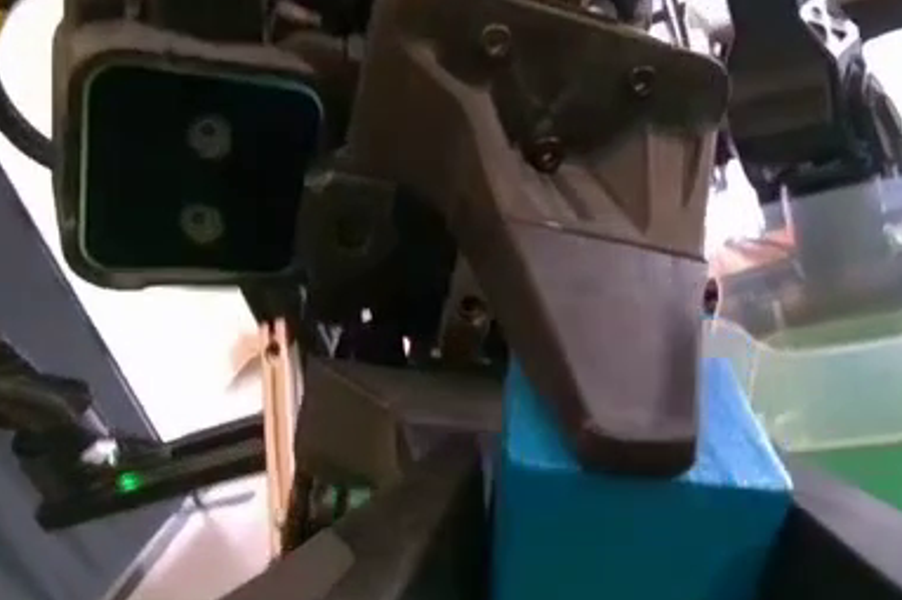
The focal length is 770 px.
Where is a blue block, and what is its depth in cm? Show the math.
Pixel: (627, 561)
Edges: (492, 515), (779, 528)
Apparent span = √((779 − 492)² + (528 − 515)²) = 287 px
True span ≈ 3.1 cm
Distance = focal length × true span / apparent span = 770 × 3.1 / 287 = 8.3 cm
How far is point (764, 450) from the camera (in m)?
0.09
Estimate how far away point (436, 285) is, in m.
0.15
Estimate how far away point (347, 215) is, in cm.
14.1
